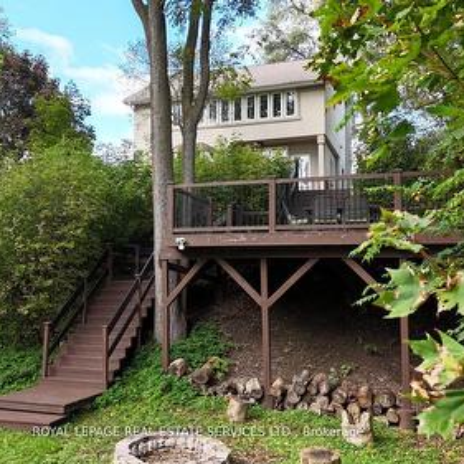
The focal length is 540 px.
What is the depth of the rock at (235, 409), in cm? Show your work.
Edge pixels: (236, 396), (236, 423)
True size ≈ 34.3 cm
Apparent size = 423 - 396 = 27 px
Depth = focal length * true size / apparent size = 540 * 34.3 / 27 = 686.0 cm
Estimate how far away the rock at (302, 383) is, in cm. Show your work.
Edge pixels: (306, 369), (298, 395)
True size ≈ 38.4 cm
Apparent size = sqrt((306 - 298)^2 + (395 - 369)^2) = 27 px
Depth = focal length * true size / apparent size = 540 * 38.4 / 27 = 768.0 cm
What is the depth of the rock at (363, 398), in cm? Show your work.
Edge pixels: (364, 384), (364, 409)
True size ≈ 33.1 cm
Apparent size = 409 - 384 = 25 px
Depth = focal length * true size / apparent size = 540 * 33.1 / 25 = 715.0 cm
